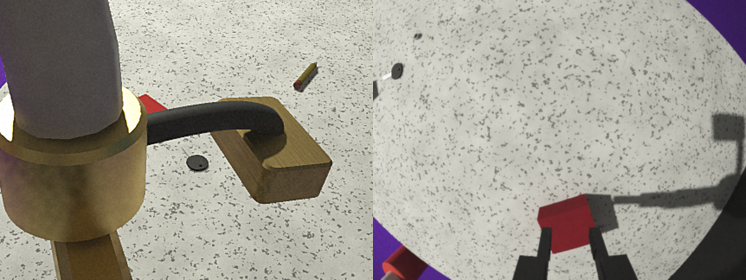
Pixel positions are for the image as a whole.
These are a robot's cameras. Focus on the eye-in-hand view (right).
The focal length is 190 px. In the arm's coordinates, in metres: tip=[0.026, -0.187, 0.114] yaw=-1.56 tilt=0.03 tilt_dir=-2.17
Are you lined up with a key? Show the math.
Key: at (395, 72)
Where the gripper would land: (566, 196)
Offset right in the picture ≈ -0.270 m
Offset up in the picture ≈ 0.179 m
Picture right, in the arm's axes = (cos(yaw), sin(yaw)) = (cos(-1.56), sin(-1.56)) = (0.011, -1.000)
Picture up, in the arm's axes = (-sin(yaw), cos(yaw)) = (1.000, 0.011)
Move = offset right × picture right + offset up × picture up = -0.270 × (0.011, -1.000) + 0.179 × (1.000, 0.011) = (0.176, 0.272) m
Target = tip + move = (0.026, -0.187) + (0.176, 0.272) = (0.202, 0.085) m
Distance to move = √(0.176² + 0.272²) = 0.324 m
Lined up (within 0.02 m)? 0.324 ≥ 0.02, so no
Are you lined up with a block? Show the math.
Block: at (567, 223)
Where the gripper would land: (566, 196)
Offset right in the picture ≈ 0.001 m
Offset up in the picture ≈ -0.021 m
Picture right, in the arm's axes = (cos(yaw), sin(yaw)) = (cos(-1.56), sin(-1.56)) = (0.011, -1.000)
Picture up, in the arm's axes = (-sin(yaw), cos(yaw)) = (1.000, 0.011)
Move = offset right × picture right + offset up × picture up = 0.001 × (0.011, -1.000) + (-0.021) × (1.000, 0.011) = (-0.021, -0.001) m
Target = tip + move = (0.026, -0.187) + (-0.021, -0.001) = (0.005, -0.188) m
Distance to move = √((-0.021)² + (-0.001)²) = 0.021 m
Lined up (within 0.02 m)? 0.021 ≥ 0.02, so no
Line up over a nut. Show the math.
Nut: at (415, 36)
Where the gripper would land: (566, 196)
Offset right in the picture ≈ -0.233 m
Offset up in the picture ≈ 0.231 m
Picture right, in the arm's axes = (cos(yaw), sin(yaw)) = (cos(-1.56), sin(-1.56)) = (0.011, -1.000)
Picture up, in the arm's axes = (-sin(yaw), cos(yaw)) = (1.000, 0.011)
Move = offset right × picture right + offset up × picture up = -0.233 × (0.011, -1.000) + 0.231 × (1.000, 0.011) = (0.228, 0.236) m
Target = tip + move = (0.026, -0.187) + (0.228, 0.236) = (0.254, 0.049) m
Distance to move = √(0.228² + 0.236²) = 0.328 m
Lined up to begin with (within 0.02 m)? 0.328 ≥ 0.02, so no
